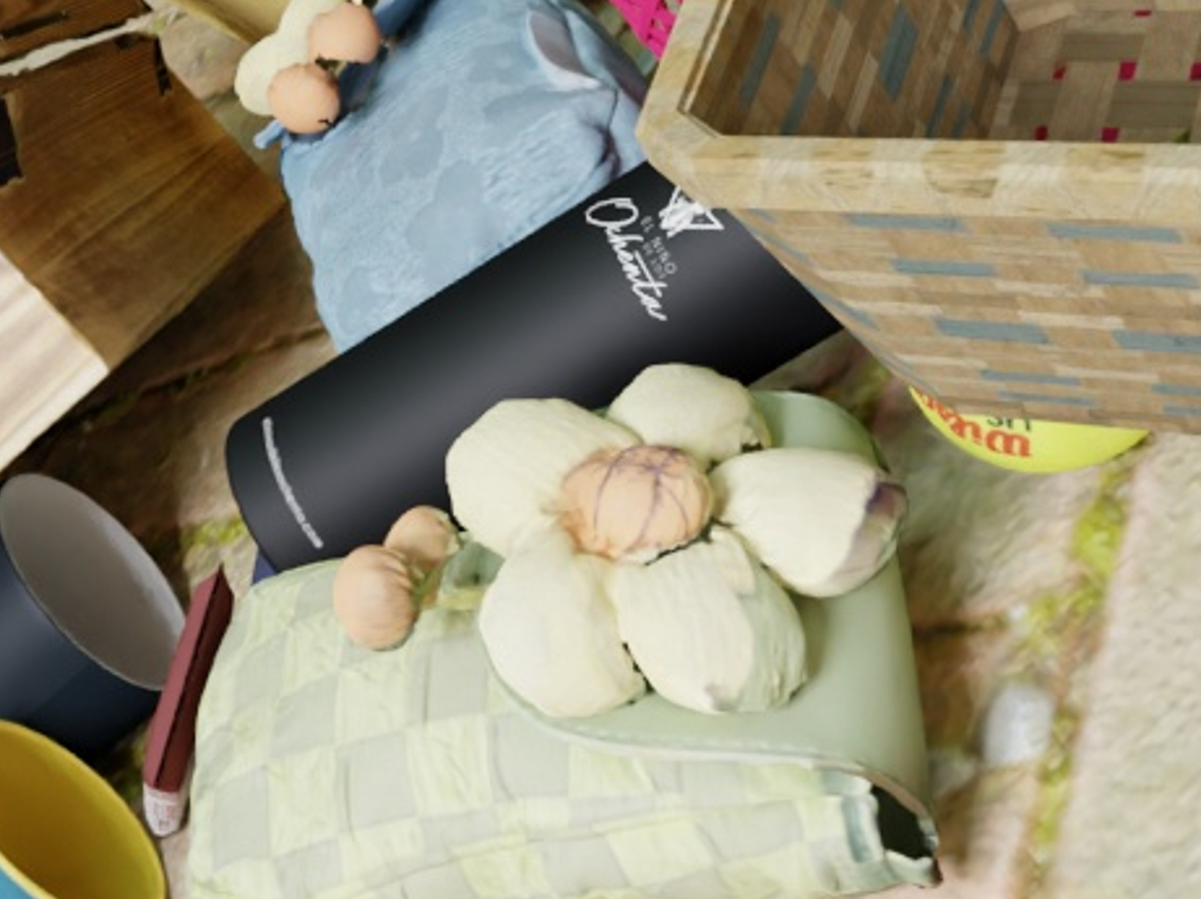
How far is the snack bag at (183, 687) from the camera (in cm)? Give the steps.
Endpoints: (214, 570), (155, 836)
Real size ≈ 7.3 cm
Apparent size = sqrt((214 - 155)^2 + (836 - 570)^2) = 272 px
Focal length ≈ 2390 px
Distance from the camera = focal length * real size / apparent size = 2390 * 7.3 / 272 = 64.1 cm
